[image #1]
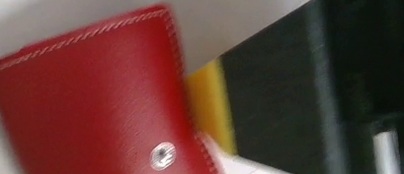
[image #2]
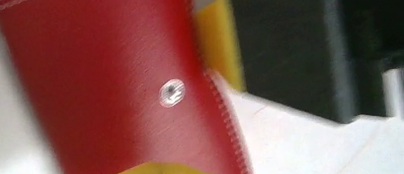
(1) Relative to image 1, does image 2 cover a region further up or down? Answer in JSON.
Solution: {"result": "down"}
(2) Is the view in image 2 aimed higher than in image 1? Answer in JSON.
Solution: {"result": "no"}
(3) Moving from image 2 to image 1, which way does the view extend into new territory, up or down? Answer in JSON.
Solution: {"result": "up"}
